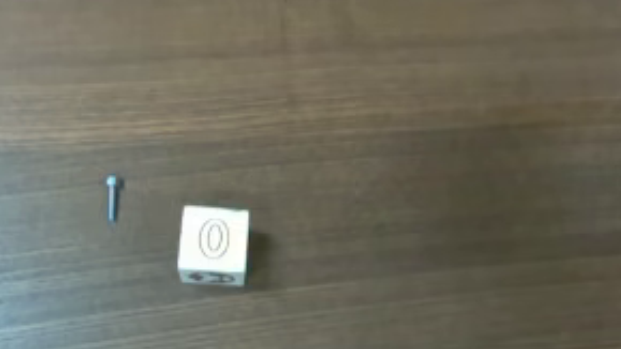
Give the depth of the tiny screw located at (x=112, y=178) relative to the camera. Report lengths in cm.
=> 34.9 centimetres
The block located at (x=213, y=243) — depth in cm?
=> 31.6 centimetres
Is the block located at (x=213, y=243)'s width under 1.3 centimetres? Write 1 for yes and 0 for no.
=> 0
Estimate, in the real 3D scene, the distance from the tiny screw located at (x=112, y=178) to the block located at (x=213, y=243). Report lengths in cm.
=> 7.0 centimetres
